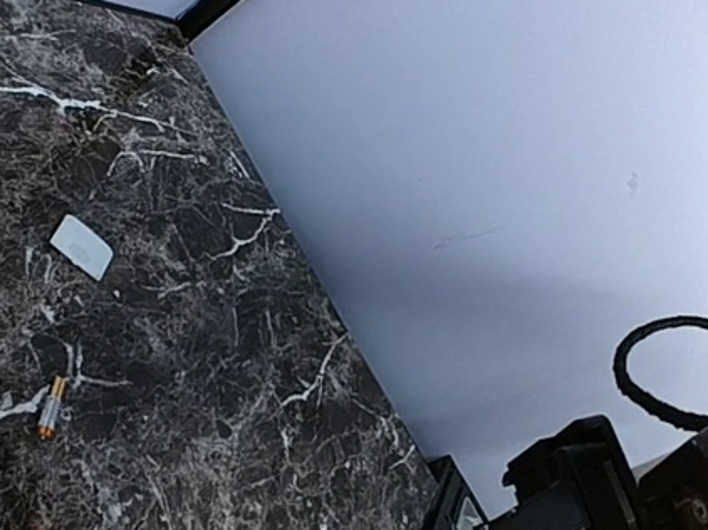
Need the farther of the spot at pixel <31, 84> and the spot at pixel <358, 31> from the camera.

The spot at pixel <358, 31>.

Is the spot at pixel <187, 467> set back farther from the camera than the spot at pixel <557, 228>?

No.

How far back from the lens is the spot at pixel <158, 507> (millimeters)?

Roughly 347 mm.

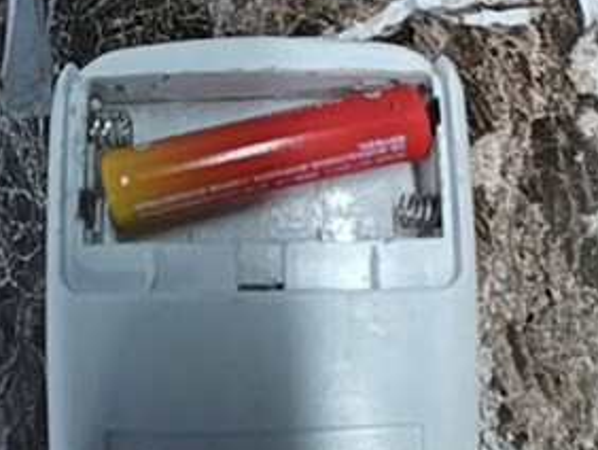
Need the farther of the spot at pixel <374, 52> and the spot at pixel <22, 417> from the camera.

The spot at pixel <22, 417>.

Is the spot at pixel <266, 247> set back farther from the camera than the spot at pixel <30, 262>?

No.

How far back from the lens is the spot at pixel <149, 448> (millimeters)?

Roughly 80 mm.

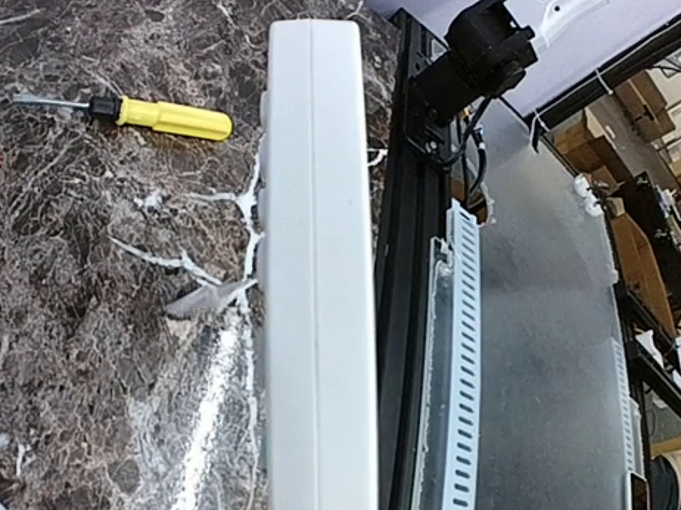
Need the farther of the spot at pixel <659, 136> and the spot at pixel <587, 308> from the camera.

The spot at pixel <659, 136>.

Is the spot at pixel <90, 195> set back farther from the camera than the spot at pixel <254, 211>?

No.

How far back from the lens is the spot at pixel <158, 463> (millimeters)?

Roughly 220 mm.

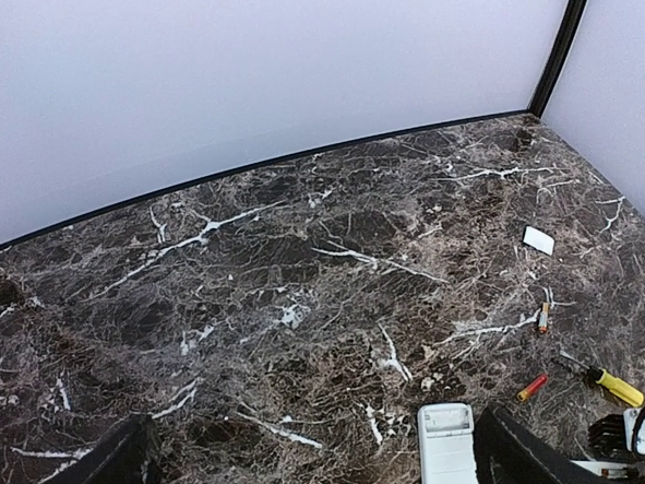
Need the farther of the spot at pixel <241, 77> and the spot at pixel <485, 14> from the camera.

The spot at pixel <485, 14>.

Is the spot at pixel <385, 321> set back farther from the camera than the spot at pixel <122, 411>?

Yes.

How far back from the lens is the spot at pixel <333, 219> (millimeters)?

Roughly 488 mm.

